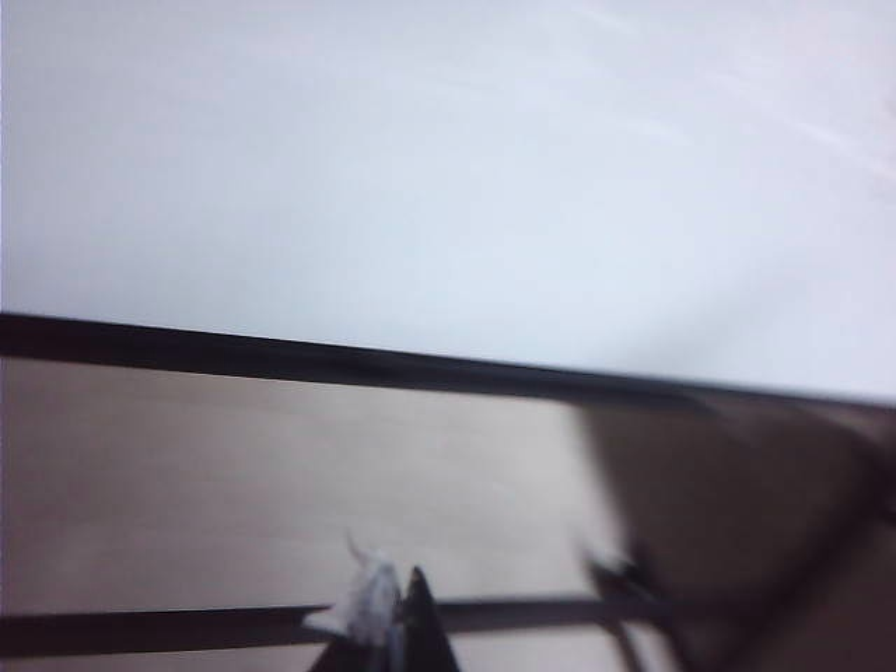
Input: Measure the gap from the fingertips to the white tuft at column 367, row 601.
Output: 0.4 inches.
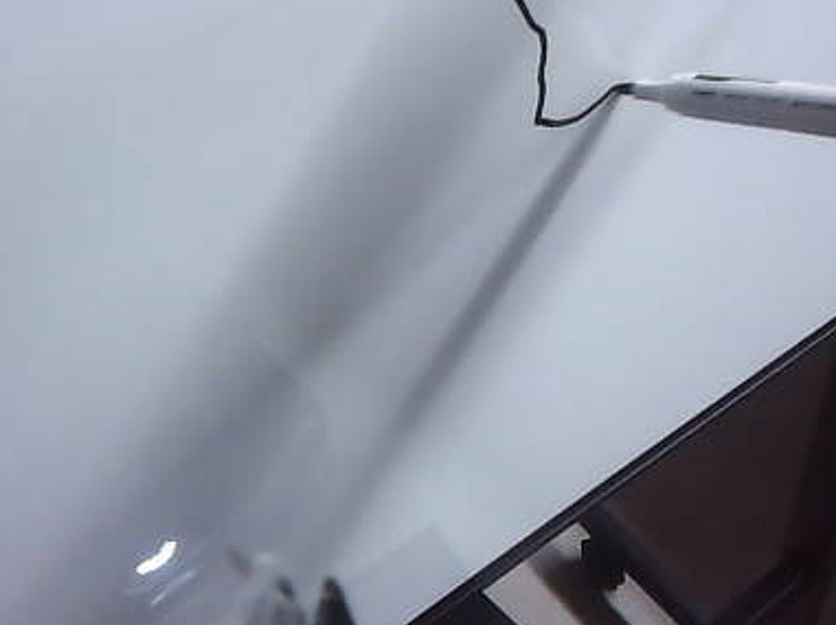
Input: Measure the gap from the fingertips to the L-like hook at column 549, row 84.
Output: 10.4 inches.
